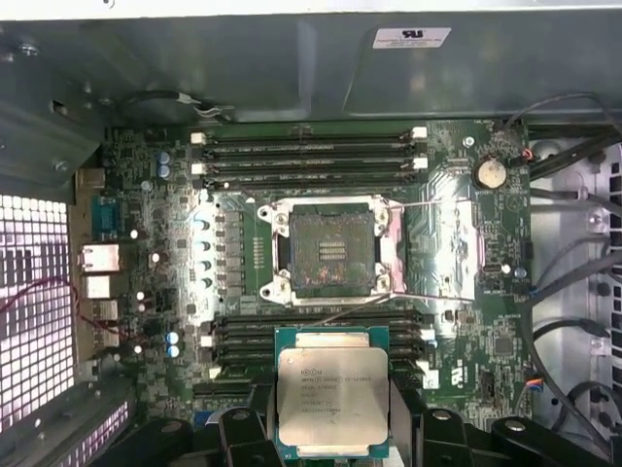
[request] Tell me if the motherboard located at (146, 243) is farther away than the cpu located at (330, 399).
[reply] yep
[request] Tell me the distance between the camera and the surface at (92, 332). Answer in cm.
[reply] 25.3 cm.
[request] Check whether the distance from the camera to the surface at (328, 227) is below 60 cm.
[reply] yep
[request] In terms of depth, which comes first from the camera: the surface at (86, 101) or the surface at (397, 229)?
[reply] The nearer one is the surface at (86, 101).
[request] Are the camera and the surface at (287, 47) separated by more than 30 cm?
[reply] nope
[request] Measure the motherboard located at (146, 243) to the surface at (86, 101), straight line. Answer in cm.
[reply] About 10.2 cm.
